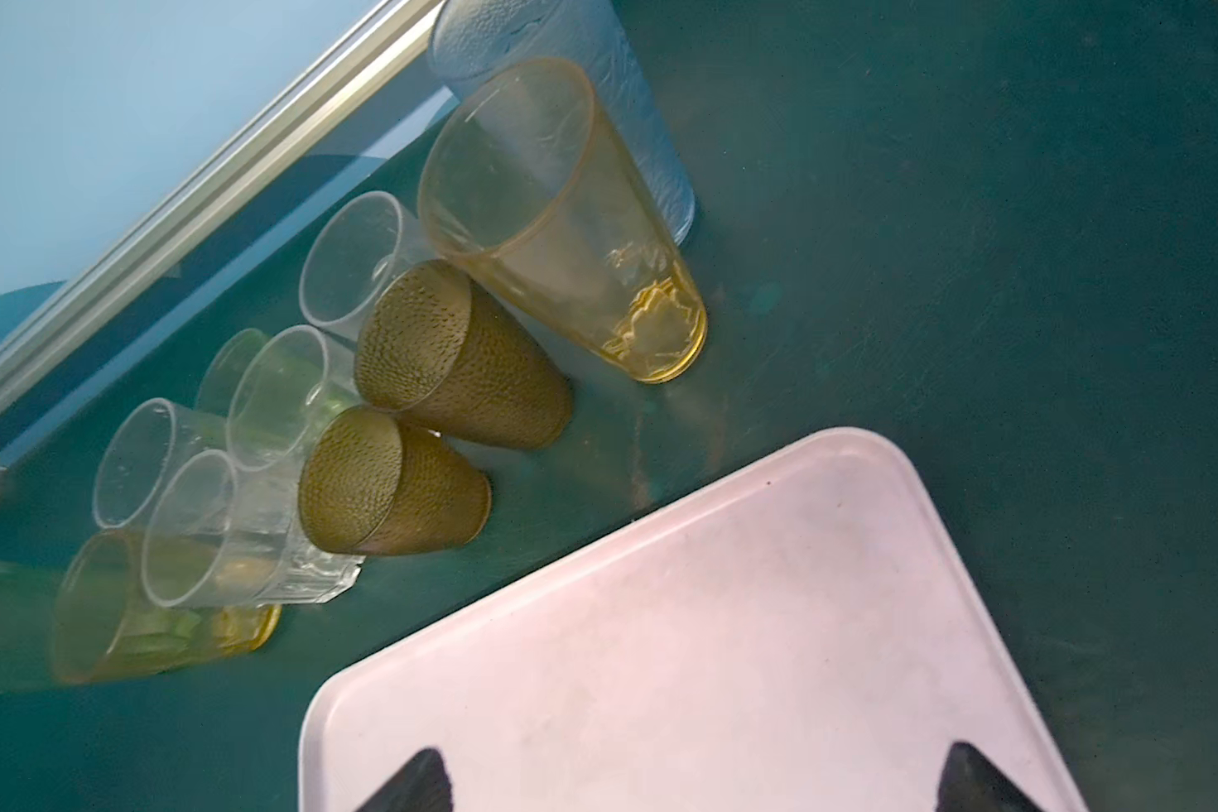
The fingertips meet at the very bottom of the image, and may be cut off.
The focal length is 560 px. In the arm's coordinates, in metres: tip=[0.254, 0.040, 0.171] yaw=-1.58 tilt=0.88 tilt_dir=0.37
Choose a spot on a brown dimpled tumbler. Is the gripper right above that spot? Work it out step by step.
Brown dimpled tumbler: at (395, 494)
Going straight down, the gripper lands at: (834, 726)
Gap right in the image ≈ -0.192 m
Gap up in the image ≈ 0.096 m
Image right, in the arm's axes = (cos(yaw), sin(yaw)) = (cos(-1.58), sin(-1.58)) = (-0.009, -1.000)
Image up, in the arm's axes = (-sin(yaw), cos(yaw)) = (1.000, -0.009)
Move = gap right × image right + gap up × image up = -0.192 × (-0.009, -1.000) + 0.096 × (1.000, -0.009) = (0.098, 0.191) m
Goal = tip + move = (0.254, 0.040) + (0.098, 0.191) = (0.352, 0.231) m
Length of the move = √(0.098² + 0.191²) = 0.215 m
Lined up (within 0.02 m)? 0.215 ≥ 0.02, so no
